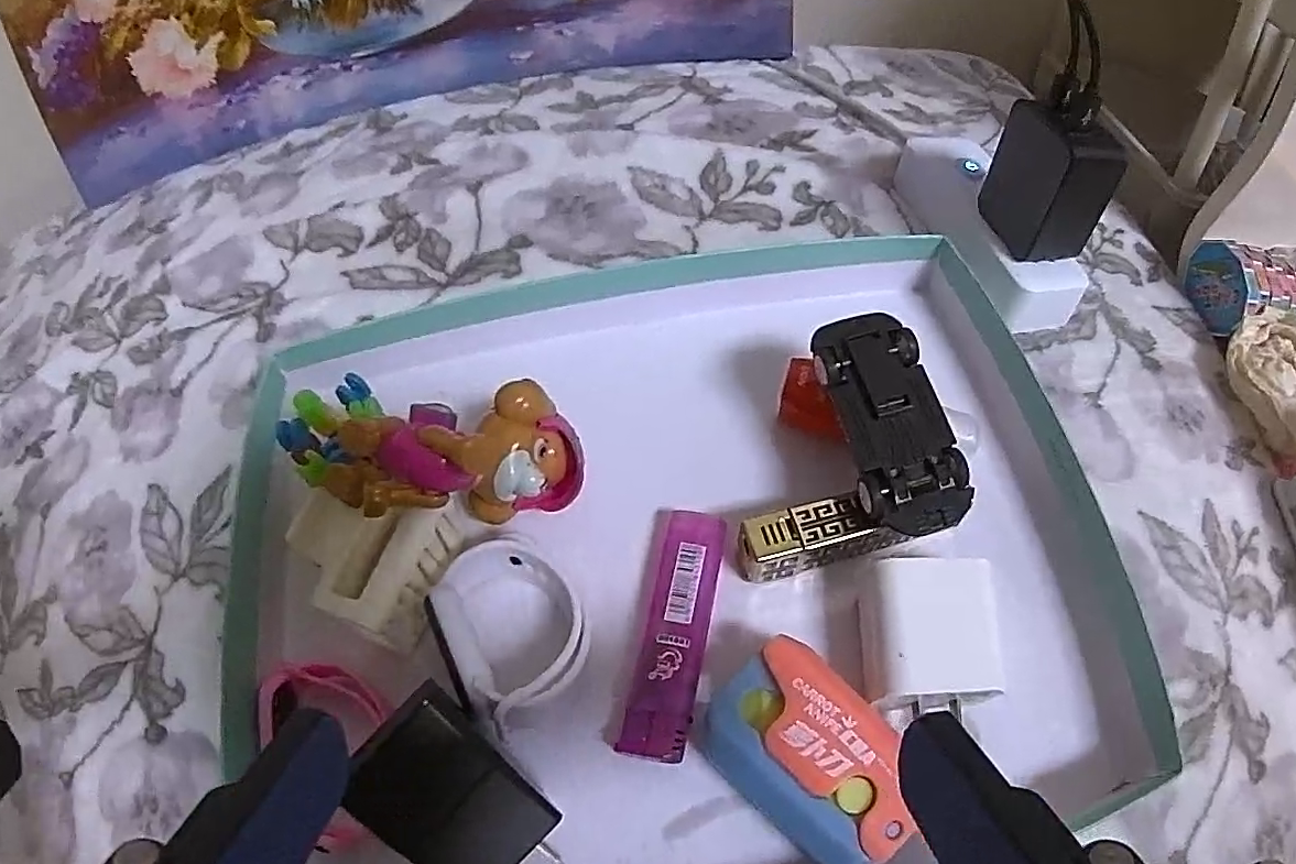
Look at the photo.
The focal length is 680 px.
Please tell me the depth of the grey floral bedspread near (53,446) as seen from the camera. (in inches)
About 11.3 in

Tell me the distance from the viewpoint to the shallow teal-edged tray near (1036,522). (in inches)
About 8.5 in

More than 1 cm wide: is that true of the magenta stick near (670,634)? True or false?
True

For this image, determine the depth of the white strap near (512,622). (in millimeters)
About 217 mm

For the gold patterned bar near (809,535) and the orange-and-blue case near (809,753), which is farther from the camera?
The gold patterned bar

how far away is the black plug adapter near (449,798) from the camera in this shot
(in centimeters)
About 15.8 cm

